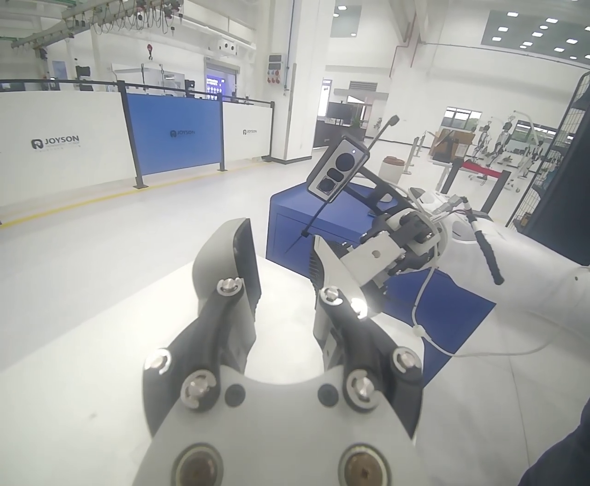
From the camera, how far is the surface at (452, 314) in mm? 520 millimetres
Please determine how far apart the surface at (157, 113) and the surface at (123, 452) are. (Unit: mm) 3337 millimetres
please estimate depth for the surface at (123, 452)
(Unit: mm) 260 millimetres
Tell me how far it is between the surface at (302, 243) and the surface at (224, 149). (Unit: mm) 3549 millimetres
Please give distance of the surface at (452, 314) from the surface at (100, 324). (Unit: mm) 774 millimetres
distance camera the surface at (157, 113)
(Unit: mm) 2645 millimetres
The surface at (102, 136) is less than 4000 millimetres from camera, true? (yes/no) yes
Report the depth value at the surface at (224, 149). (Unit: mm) 3665 millimetres
